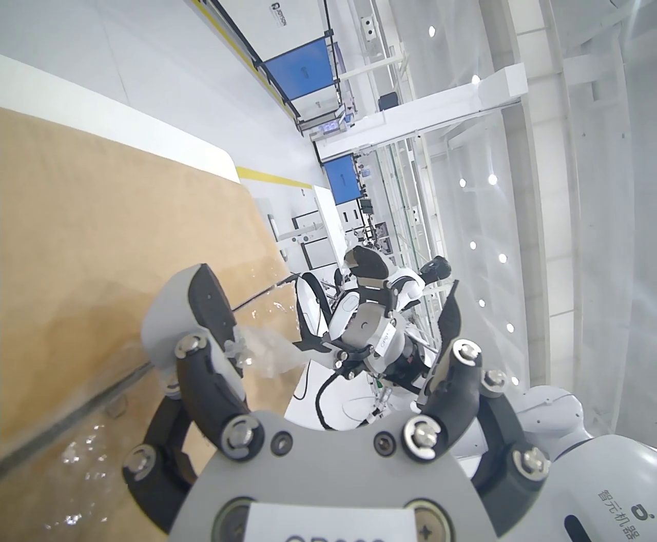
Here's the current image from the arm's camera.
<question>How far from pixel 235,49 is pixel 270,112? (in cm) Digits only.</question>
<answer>85</answer>
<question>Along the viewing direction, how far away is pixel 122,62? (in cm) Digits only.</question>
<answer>108</answer>
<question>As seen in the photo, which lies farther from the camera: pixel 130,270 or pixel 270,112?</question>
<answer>pixel 270,112</answer>
